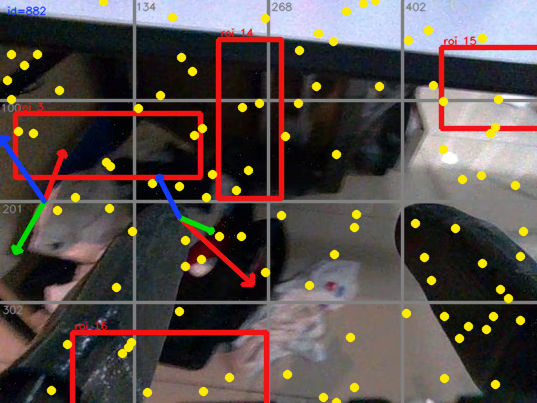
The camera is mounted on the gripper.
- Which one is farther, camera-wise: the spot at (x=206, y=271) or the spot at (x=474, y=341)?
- the spot at (x=206, y=271)
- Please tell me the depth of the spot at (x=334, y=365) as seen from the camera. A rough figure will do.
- approximately 75 cm
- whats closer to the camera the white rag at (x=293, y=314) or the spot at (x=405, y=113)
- the white rag at (x=293, y=314)
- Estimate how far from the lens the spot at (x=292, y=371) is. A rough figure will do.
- approximately 74 cm
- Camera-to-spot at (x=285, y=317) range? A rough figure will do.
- approximately 78 cm
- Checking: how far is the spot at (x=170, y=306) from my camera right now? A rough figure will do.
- approximately 8 cm
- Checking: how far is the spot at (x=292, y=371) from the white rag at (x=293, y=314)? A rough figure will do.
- approximately 12 cm
